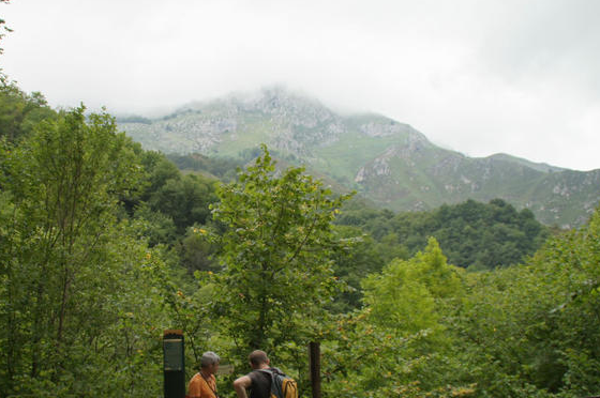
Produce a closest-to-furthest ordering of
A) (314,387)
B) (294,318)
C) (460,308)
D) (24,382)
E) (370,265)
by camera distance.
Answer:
(314,387) < (294,318) < (24,382) < (460,308) < (370,265)

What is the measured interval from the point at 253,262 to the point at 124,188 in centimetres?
719

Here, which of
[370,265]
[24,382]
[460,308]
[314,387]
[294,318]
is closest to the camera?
[314,387]

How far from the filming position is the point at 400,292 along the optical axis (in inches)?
1212

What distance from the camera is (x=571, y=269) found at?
15.6m

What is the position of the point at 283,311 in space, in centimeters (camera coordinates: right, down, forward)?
(-27, 182, 891)

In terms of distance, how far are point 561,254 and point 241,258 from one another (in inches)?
446

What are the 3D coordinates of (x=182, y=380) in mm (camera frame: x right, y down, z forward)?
(-1755, 2718, 8086)

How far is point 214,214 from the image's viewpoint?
925 centimetres

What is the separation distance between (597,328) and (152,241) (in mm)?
54248

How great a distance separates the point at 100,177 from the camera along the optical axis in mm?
14273

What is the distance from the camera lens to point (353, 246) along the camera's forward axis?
9538 millimetres

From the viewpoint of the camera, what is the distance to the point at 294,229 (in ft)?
30.2

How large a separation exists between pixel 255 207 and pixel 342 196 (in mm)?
1445

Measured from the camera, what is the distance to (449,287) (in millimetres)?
39903

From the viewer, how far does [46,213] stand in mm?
13938

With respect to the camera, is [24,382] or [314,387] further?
[24,382]

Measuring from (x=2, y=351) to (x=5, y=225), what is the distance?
11.9 ft

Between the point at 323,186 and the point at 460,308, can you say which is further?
the point at 460,308

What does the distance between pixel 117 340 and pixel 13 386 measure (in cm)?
319

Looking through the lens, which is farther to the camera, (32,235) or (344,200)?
(32,235)

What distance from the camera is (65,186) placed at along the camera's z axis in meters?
14.1

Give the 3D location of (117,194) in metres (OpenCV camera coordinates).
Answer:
(-4.95, -0.13, 14.85)
